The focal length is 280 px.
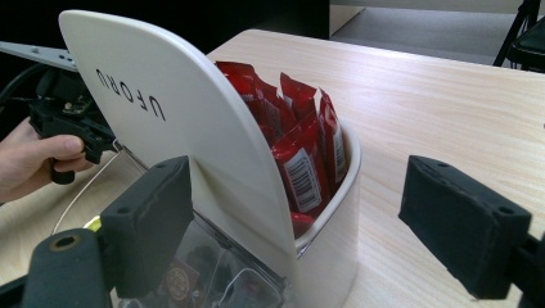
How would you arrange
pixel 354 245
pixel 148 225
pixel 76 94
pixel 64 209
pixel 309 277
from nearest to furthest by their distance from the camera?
pixel 148 225, pixel 309 277, pixel 354 245, pixel 76 94, pixel 64 209

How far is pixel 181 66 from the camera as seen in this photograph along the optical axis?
3.17 inches

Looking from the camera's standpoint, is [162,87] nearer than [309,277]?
Yes

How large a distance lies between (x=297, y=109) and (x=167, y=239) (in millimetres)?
85

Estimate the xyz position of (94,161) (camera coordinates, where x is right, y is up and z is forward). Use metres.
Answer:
(-0.199, -0.008, 0.311)

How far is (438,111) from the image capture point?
317mm

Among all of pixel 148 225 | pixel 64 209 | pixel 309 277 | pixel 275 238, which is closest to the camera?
pixel 148 225

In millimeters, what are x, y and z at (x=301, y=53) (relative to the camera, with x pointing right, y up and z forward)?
(51, 175, 485)

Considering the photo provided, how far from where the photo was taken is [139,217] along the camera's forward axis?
0.064m

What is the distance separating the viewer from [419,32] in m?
1.672

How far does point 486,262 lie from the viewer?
0.205 ft

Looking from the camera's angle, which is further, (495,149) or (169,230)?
(495,149)

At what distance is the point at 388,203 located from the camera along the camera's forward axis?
0.253 m

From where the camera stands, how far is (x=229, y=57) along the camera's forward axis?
544mm

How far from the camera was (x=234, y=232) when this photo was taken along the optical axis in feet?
0.408

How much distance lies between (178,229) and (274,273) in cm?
5.1

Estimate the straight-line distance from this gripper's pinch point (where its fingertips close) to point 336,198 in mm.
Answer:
21

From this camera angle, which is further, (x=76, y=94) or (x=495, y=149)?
(x=76, y=94)

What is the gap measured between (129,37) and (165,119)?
31 mm

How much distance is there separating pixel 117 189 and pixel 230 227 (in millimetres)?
295

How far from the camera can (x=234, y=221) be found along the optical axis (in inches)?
4.61

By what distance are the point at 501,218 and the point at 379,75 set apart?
1.203 feet

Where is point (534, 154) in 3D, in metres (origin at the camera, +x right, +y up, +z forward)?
(0.239, -0.001, 0.253)

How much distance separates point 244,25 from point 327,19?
546mm

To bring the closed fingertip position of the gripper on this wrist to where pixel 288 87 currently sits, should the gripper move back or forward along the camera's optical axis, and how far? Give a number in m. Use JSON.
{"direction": "forward", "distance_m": 0.028}

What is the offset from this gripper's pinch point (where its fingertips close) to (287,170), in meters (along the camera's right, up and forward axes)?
(-0.003, 0.000, 0.001)

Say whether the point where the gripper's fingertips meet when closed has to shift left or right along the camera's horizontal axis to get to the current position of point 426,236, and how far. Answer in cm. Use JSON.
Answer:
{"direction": "right", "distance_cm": 3.7}
